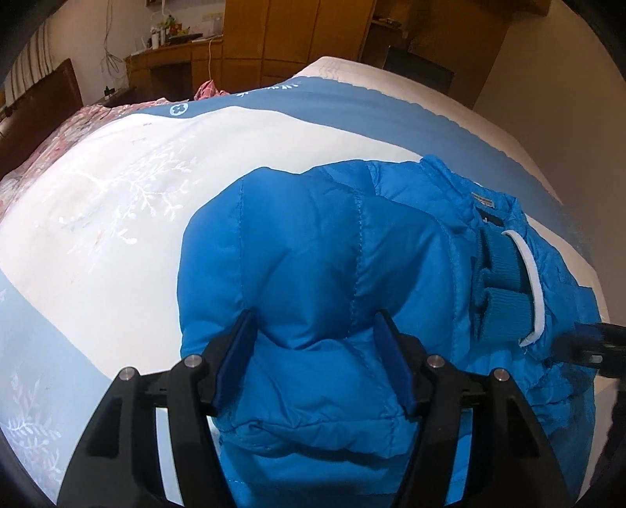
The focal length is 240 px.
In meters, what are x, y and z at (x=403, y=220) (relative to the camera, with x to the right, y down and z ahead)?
(0.046, -0.019, 0.117)

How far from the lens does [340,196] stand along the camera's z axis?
110 millimetres

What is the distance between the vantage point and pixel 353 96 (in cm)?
38.8

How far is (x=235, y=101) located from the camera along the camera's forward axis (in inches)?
11.78

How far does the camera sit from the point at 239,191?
11.6 cm

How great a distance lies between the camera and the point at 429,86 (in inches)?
41.34

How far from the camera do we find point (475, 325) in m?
0.120

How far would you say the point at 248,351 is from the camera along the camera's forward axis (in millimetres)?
95

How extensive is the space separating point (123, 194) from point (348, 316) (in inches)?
9.11

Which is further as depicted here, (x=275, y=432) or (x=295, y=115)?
(x=295, y=115)

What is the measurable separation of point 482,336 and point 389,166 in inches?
6.76

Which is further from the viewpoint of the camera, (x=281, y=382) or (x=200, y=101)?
(x=200, y=101)

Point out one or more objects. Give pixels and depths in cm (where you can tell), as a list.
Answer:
- bright blue puffer jacket (333, 274): 10.1 cm
- pink patterned cover (50, 144)
- wooden desk (172, 58)
- dark headboard (38, 114)

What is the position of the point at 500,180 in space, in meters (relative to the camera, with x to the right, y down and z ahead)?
(0.351, -0.144, 0.336)

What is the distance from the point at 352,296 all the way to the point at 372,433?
0.064 metres

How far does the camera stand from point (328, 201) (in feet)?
0.354

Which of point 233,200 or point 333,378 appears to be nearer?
point 333,378

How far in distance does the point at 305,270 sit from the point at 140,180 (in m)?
0.209
